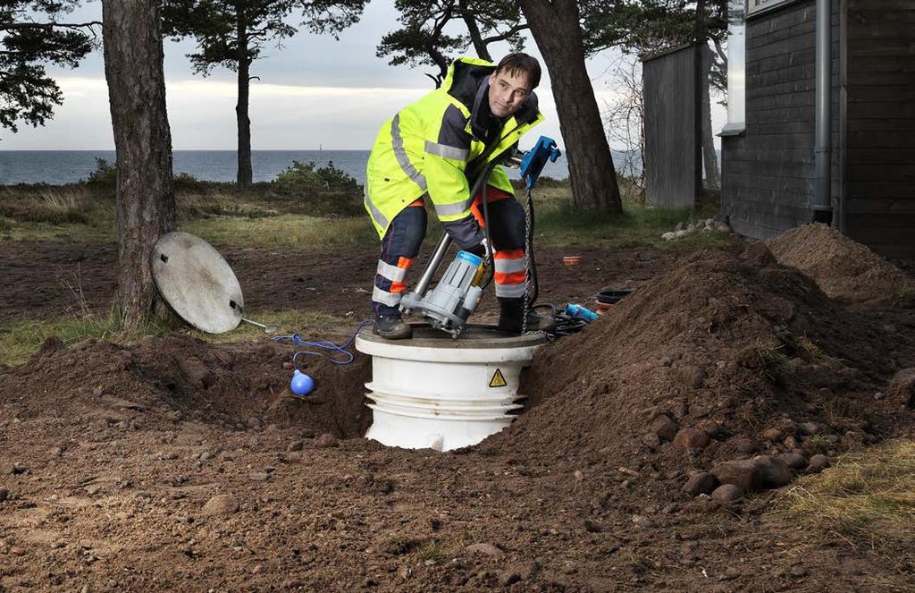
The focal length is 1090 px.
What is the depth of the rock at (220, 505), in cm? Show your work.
Edge pixels: (202, 511), (237, 500)
Physical span: about 13.3 cm
Apparent span = sqrt((237 - 202)^2 + (511 - 500)^2) = 37 px
Distance from the camera = focal length * physical span / apparent span = 1090 * 13.3 / 37 = 391.8 cm
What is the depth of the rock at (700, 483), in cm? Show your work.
Edge pixels: (684, 485), (717, 485)
Physical span: about 12.4 cm
Apparent span = 717 - 684 = 33 px
Distance from the camera = focal length * physical span / apparent span = 1090 * 12.4 / 33 = 409.6 cm
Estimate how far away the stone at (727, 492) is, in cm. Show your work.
Edge pixels: (711, 495), (742, 492)
Physical span: about 11.6 cm
Apparent span = sqrt((742 - 711)^2 + (495 - 492)^2) = 31 px
Distance from the camera = focal length * physical span / apparent span = 1090 * 11.6 / 31 = 407.9 cm
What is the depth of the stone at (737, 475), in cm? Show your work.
Edge pixels: (715, 475), (760, 475)
Physical span: about 16.8 cm
Apparent span = 760 - 715 = 45 px
Distance from the camera = focal length * physical span / apparent span = 1090 * 16.8 / 45 = 406.9 cm
